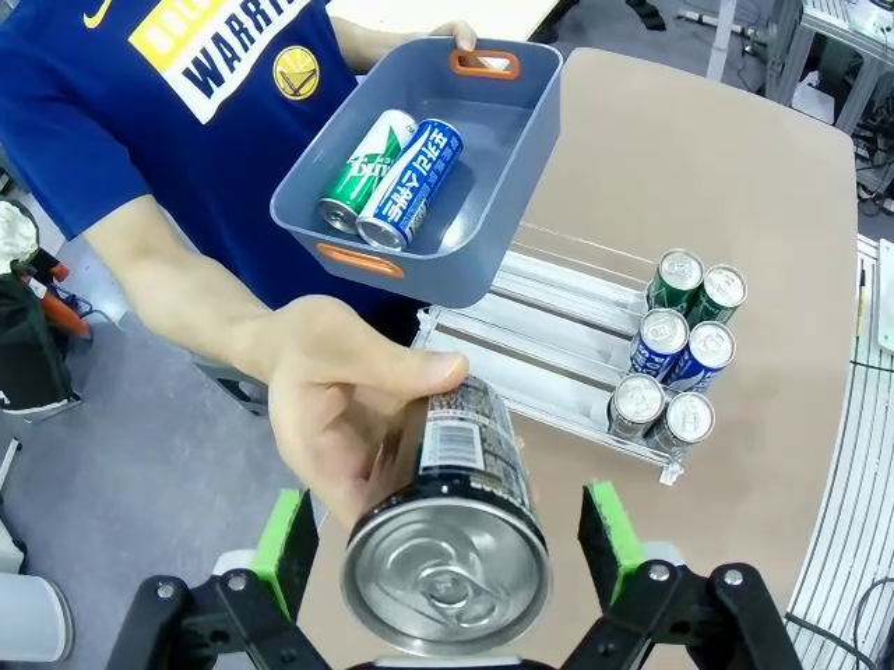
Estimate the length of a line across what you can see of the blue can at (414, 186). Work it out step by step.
Actual size: about 4.4 cm
Endpoints: (389, 171), (430, 197)
Size in pixels = sqrt((430 - 389)^2 + (197 - 171)^2) = 49 px
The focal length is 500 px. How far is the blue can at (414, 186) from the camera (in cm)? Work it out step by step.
Distance from the camera = focal length * actual size / size in pixels = 500 * 4.4 / 49 = 44.9 cm
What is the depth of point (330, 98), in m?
0.530
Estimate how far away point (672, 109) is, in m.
0.773
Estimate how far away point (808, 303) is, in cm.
60.2
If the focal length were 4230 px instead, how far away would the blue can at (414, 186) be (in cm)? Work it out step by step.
Distance from the camera = focal length * actual size / size in pixels = 4230 * 4.4 / 49 = 379.8 cm
